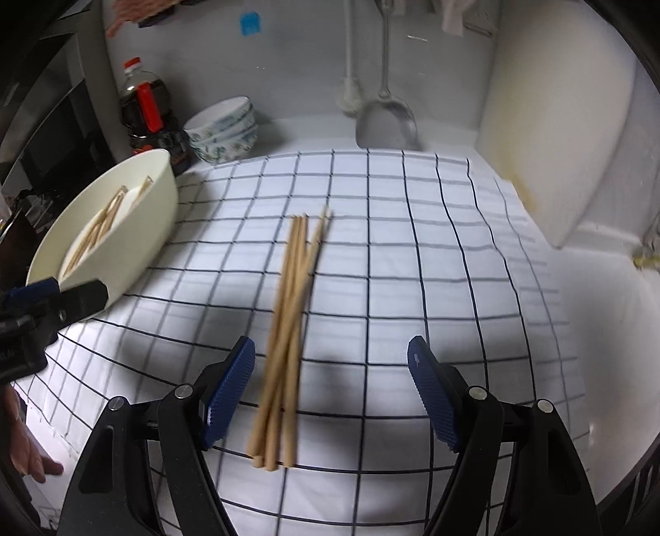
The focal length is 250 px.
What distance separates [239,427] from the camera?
0.15 meters

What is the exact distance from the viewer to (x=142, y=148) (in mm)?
299

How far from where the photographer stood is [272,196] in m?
0.30

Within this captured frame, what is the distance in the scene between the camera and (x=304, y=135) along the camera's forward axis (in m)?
0.41

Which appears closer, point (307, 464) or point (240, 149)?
point (307, 464)

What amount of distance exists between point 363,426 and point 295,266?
0.477 feet

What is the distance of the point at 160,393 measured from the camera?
0.16 metres

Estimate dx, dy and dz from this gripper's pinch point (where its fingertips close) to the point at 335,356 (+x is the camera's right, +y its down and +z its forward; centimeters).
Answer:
(0.2, 1.8, 5.1)

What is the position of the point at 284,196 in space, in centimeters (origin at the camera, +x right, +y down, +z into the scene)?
(-5.8, -10.5, 29.7)

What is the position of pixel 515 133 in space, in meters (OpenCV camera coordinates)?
(0.279, -0.224, 0.260)

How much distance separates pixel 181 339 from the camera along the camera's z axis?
0.19 m

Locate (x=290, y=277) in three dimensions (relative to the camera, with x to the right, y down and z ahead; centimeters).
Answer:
(-3.6, -0.3, 22.0)

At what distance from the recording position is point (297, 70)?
1.026ft

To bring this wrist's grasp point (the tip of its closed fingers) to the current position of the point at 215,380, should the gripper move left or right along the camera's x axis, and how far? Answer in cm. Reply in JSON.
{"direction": "left", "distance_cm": 4.2}

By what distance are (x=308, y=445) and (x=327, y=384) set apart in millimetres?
46

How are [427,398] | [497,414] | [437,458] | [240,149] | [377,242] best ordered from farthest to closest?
[240,149]
[377,242]
[437,458]
[427,398]
[497,414]

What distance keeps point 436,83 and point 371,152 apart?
0.21 metres

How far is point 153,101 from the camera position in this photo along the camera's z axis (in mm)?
253

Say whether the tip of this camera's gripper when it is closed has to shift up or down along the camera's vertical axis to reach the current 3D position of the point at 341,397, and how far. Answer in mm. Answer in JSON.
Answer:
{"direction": "down", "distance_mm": 43}

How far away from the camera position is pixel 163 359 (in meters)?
0.18

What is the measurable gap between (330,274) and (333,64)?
358 mm

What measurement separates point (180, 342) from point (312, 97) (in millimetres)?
420

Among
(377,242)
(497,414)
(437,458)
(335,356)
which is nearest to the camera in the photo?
(497,414)

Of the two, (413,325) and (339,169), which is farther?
(339,169)

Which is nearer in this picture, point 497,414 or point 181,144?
point 497,414

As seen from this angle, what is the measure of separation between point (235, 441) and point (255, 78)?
499 millimetres

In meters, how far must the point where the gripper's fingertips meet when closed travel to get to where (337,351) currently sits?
0.06
